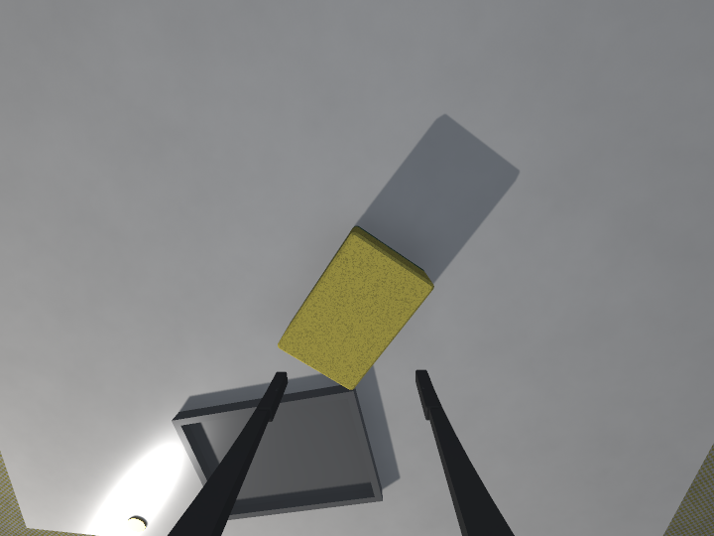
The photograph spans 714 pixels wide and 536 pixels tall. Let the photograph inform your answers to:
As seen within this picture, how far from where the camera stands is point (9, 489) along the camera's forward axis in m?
1.41

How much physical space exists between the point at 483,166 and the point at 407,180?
60mm

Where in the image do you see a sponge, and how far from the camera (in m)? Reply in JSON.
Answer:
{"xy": [355, 309], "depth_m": 0.214}

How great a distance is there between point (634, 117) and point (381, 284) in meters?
0.22

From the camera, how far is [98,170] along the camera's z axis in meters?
0.23

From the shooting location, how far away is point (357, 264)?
0.669 ft

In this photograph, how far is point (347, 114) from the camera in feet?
0.70

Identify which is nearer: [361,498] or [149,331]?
[149,331]

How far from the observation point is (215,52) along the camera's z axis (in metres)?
0.20

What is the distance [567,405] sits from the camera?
27.6 centimetres

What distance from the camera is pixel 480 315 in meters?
0.25

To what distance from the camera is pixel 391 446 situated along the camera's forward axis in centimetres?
29.8

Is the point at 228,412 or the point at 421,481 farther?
the point at 421,481

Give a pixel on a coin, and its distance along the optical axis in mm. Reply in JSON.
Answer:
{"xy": [136, 524], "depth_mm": 343}

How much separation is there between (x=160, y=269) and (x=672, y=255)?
0.44 m

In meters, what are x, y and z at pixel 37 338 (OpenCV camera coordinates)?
(-0.318, 0.070, 0.278)

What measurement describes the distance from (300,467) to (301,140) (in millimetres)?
330

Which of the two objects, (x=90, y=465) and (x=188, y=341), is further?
(x=90, y=465)

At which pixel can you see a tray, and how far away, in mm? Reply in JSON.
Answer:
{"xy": [290, 453], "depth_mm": 302}

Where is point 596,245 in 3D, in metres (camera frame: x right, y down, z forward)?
(0.199, -0.019, 0.233)
